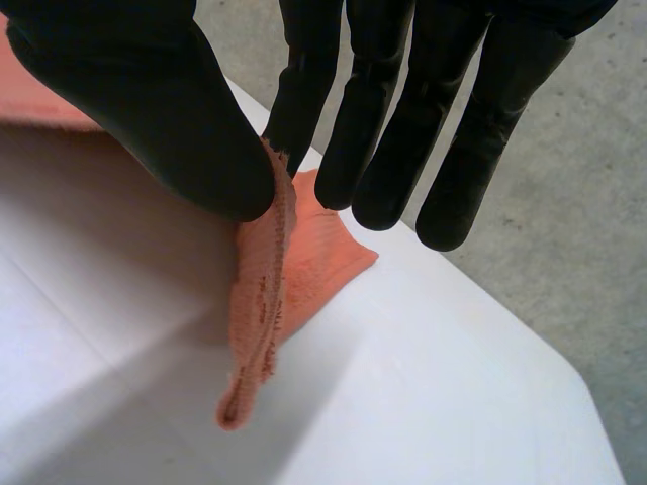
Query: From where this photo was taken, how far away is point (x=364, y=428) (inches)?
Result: Depth: 10.2in.
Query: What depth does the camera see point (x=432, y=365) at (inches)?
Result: It's about 14.2in away.
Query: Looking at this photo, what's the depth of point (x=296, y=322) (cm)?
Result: 30.0cm from the camera.
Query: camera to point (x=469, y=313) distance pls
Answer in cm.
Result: Somewhere near 51.3cm.
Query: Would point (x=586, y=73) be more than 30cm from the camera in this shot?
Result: yes
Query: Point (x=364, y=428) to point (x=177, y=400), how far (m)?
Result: They're about 0.124m apart.
